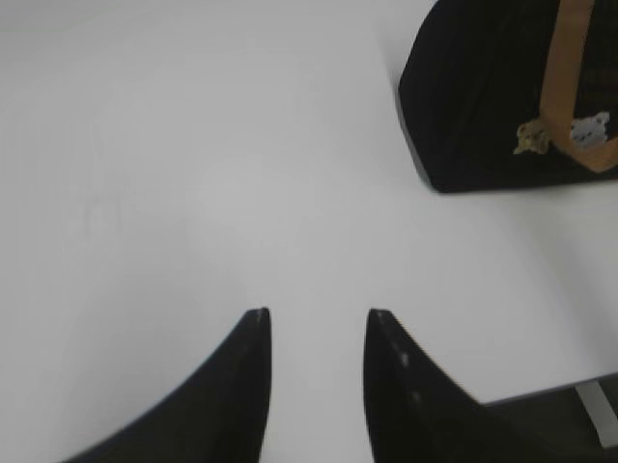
Compute the depth of the point at x=429, y=448 in camera coordinates. Roughly is fine. Use a full sentence.
=> The depth at the point at x=429, y=448 is 6 cm.
From where this photo was taken, how far away is the point at x=343, y=245? Roughly is fine. Use a full sentence.
=> The point at x=343, y=245 is at a depth of 37 cm.
Determine whether the point at x=145, y=49 or the point at x=180, y=204 is closer to the camera. Use a full sentence.
=> In the comparison between the point at x=145, y=49 and the point at x=180, y=204, the closer to the camera is the point at x=180, y=204.
So how far away from us is the point at x=110, y=388 in this picture? Roughly is fine. Use a full sentence.
=> The range from the camera to the point at x=110, y=388 is 30 cm.
How far does the camera sit from the point at x=40, y=72? Roughly is fine. Use a full sentence.
=> From the look of it, the point at x=40, y=72 is 46 cm from the camera.
Q: distance between the point at x=145, y=49 and the point at x=40, y=72? Roughly is fine. Use a full sentence.
=> The distance of the point at x=145, y=49 from the point at x=40, y=72 is about 10 cm.
